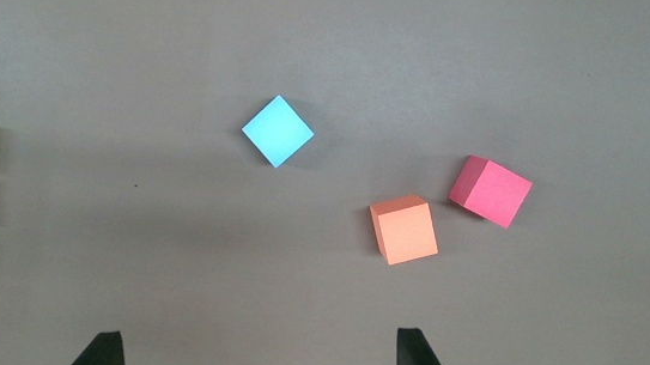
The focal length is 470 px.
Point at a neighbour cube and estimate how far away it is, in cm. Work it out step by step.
Position in the image: (404, 227)
Opposite edges: (396, 198), (411, 259)
Span in pixels = sqrt((411 - 396)^2 + (259 - 198)^2) = 63 px
Actual span ≈ 7.5 cm
Depth = focal length * actual span / span in pixels = 470 * 7.5 / 63 = 56.0 cm
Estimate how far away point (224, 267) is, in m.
0.605
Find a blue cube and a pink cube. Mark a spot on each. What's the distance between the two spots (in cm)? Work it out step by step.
Blue cube: at (277, 131), depth ≈ 52.9 cm
Pink cube: at (486, 188), depth ≈ 53.9 cm
Difference across the image ≈ 25.3 cm
Depth difference = 53.9 - 52.9 = 1.0 cm
Straight-line distance = sqrt(difference across the image^2 + depth difference^2) = sqrt(25.3^2 + 1.0^2) = 25.3 cm
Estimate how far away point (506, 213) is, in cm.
54.2
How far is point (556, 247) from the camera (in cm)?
60.6
